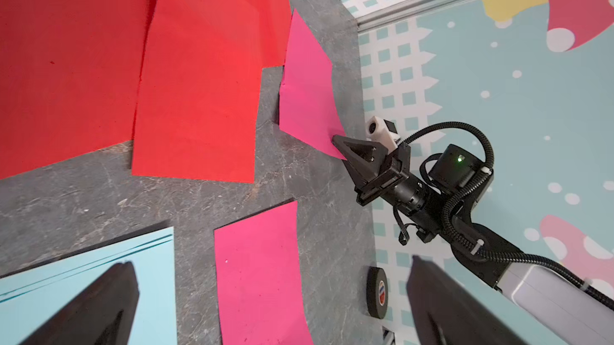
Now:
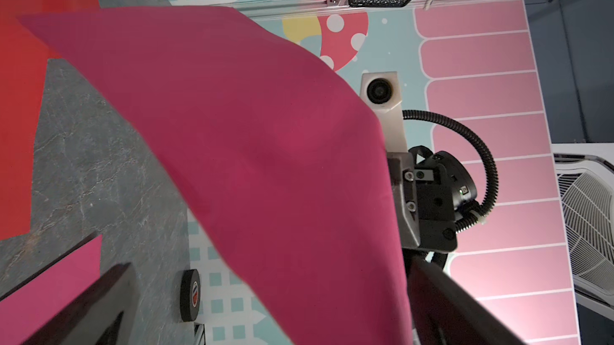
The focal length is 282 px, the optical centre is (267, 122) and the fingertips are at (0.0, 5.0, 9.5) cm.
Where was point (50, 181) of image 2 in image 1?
[264, 152]
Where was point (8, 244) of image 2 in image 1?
[243, 187]
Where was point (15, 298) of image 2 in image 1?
[246, 223]
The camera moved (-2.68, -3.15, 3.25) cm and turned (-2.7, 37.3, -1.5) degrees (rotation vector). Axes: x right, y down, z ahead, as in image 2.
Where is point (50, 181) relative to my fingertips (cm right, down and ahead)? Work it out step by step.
Match in image 1: (264, 152)
Lens distortion: small
With the camera's turn undone = (264, 152) rotated by (2.7, -37.3, 1.5) degrees = (47, 141)
Disparity in y = 141 - 181 = -40 px
Pixels from centre = 141 - 122 = 19 px
Depth = (focal length * move down - pixels from centre * move ahead) / disparity = (282 * (-3.15) - 19 * 3.25) / (-40) = (-888.3 - 61.75) / (-40) = -950.05 / (-40) = 23.8 cm
Right of the camera ≈ -18.4 cm
Down from the camera ≈ 4.8 cm
Offset = (right, down, depth) - fingertips = (-18.4, 4.8, 23.8) - (0.0, 5.0, 9.5) = (-18.4, -0.2, 14.3) cm
Between the fingers? no
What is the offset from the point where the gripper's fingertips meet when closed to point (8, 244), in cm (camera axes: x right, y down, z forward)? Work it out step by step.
Match in image 1: (243, 187)
Lens distortion: small
With the camera's turn undone = (243, 187) rotated by (2.7, -37.3, 1.5) degrees = (11, 189)
Disparity in y = 189 - 244 = -55 px
Pixels from centre = 189 - 122 = 67 px
Depth = (focal length * move down - pixels from centre * move ahead) / disparity = (282 * (-3.15) - 67 * 3.25) / (-55) = (-888.3 - 217.75) / (-55) = -1106.05 / (-55) = 20.1 cm
Right of the camera ≈ -18.5 cm
Down from the camera ≈ 8.3 cm
Offset = (right, down, depth) - fingertips = (-18.5, 8.3, 20.1) - (0.0, 5.0, 9.5) = (-18.5, 3.3, 10.6) cm
Between the fingers? no
